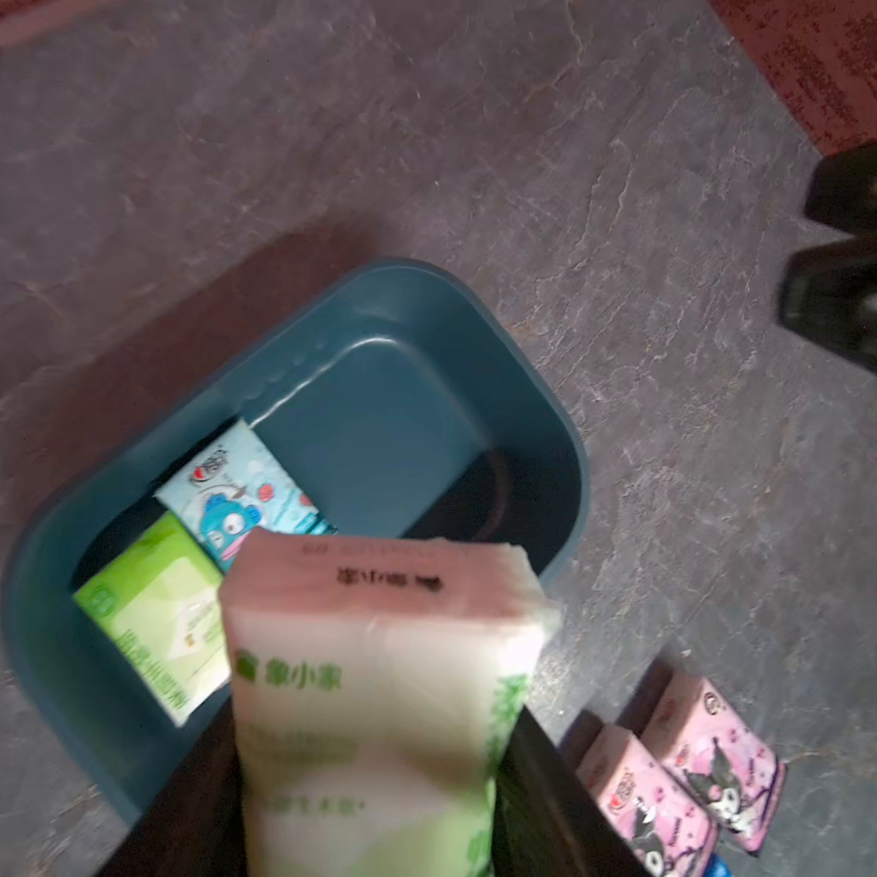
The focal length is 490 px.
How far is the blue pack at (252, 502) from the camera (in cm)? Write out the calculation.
True size ≈ 5.0 cm
Endpoints: (203, 545), (287, 474)
Size in the image = √((287 - 203)² + (545 - 474)²) = 110 px
Depth = focal length × true size / size in the image = 490 × 5.0 / 110 = 22.3 cm
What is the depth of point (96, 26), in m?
0.296
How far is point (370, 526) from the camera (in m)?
0.278
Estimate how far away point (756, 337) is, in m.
0.371
